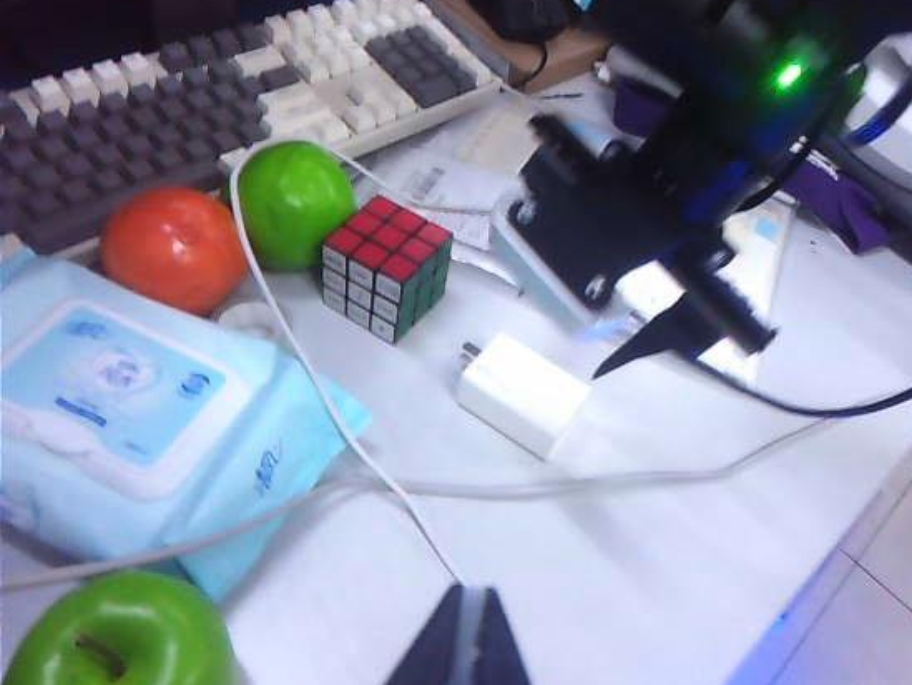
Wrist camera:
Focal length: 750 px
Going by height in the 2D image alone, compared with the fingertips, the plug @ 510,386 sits higher.
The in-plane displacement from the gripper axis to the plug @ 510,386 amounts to 14 millimetres to the left and 183 millimetres down.
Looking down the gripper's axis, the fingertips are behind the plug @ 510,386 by 299 millimetres.
